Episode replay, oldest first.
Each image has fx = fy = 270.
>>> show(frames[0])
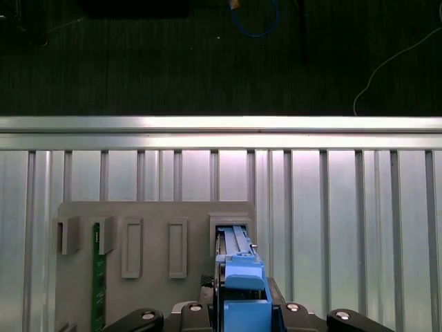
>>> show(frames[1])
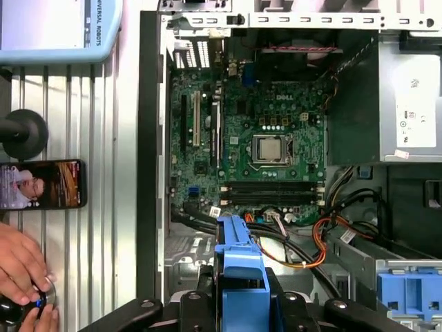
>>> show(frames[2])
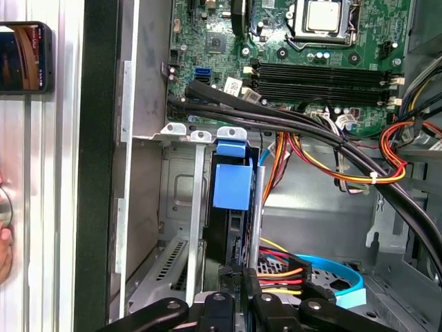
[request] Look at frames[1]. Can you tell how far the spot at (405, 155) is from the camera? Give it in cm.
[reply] Close to 29.2 centimeters.
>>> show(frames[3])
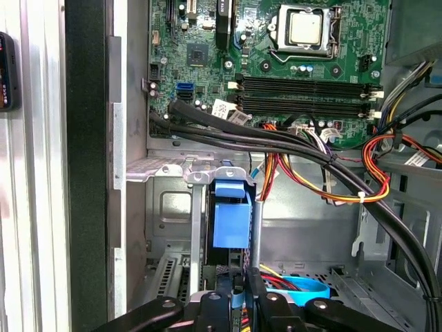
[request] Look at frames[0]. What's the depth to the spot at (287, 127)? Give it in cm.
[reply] I'd say 29.9 centimeters.
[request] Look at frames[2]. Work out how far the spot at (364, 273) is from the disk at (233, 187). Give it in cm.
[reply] My estimate is 23.9 centimeters.
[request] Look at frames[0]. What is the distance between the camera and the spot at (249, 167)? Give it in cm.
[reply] It's about 29.9 centimeters away.
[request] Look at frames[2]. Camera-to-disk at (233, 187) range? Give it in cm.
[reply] The disk at (233, 187) sits about 16.0 centimeters away.
